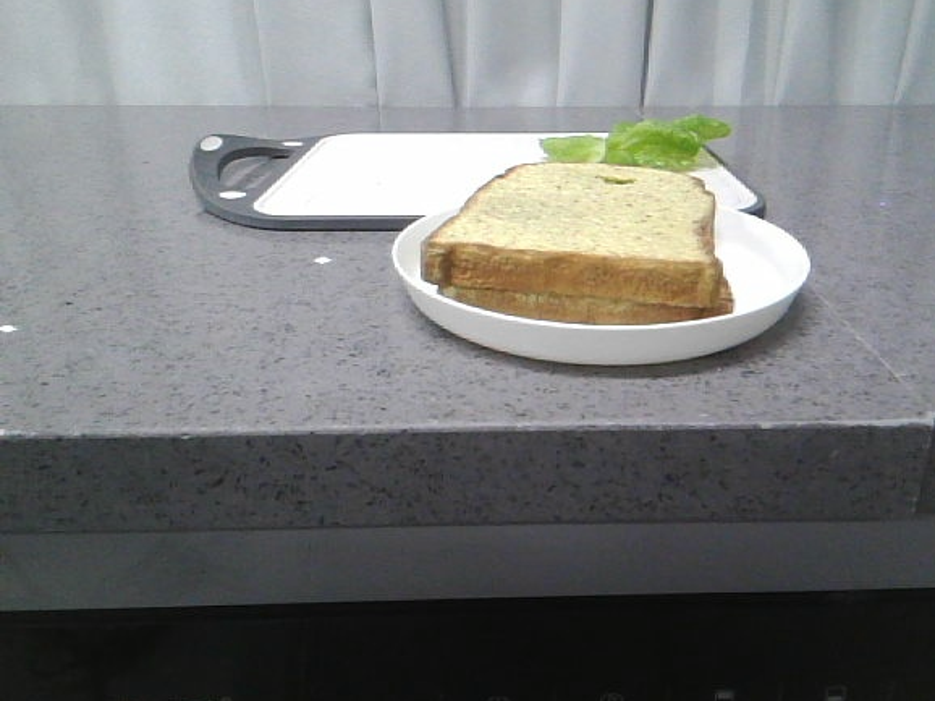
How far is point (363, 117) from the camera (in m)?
0.847
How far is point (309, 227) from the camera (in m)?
0.446
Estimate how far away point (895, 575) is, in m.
0.316
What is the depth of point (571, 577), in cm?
31.1
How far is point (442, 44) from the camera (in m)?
0.827
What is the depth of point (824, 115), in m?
0.868
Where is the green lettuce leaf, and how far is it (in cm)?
(670, 140), 54.2 cm
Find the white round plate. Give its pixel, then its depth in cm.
(765, 267), 37.4 cm
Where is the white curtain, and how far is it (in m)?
(83, 25), 0.816 m
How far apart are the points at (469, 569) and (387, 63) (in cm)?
64.5
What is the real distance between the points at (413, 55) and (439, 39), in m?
0.032
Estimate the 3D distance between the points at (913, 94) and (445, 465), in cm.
79.4
